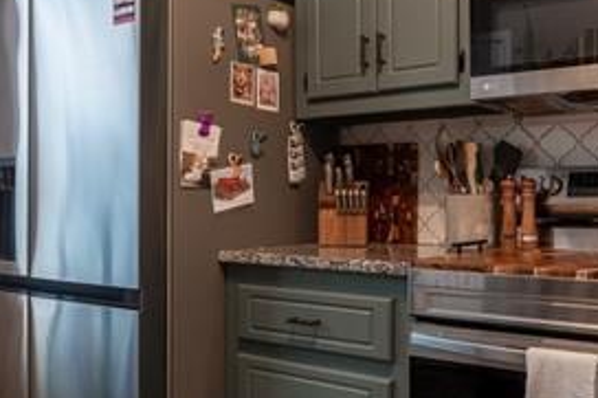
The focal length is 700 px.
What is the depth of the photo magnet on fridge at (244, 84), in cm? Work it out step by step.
Endpoints: (243, 62), (242, 106)
True size ≈ 13.5 cm
Size in pixels = √((243 - 242)² + (106 - 62)²) = 44 px
Depth = focal length × true size / size in pixels = 700 × 13.5 / 44 = 214.8 cm
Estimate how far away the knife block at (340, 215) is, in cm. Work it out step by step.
Endpoints: (344, 185), (344, 247)
True size ≈ 21.0 cm
Size in pixels = 247 - 185 = 62 px
Depth = focal length × true size / size in pixels = 700 × 21.0 / 62 = 237.1 cm
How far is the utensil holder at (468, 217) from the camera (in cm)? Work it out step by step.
Endpoints: (467, 193), (467, 245)
True size ≈ 16.2 cm
Size in pixels = 245 - 193 = 52 px
Depth = focal length × true size / size in pixels = 700 × 16.2 / 52 = 218.1 cm
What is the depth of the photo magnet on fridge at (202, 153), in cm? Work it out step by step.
Endpoints: (200, 119), (195, 188)
True size ≈ 19.9 cm
Size in pixels = √((200 - 195)² + (188 - 119)²) = 69 px
Depth = focal length × true size / size in pixels = 700 × 19.9 / 69 = 201.9 cm
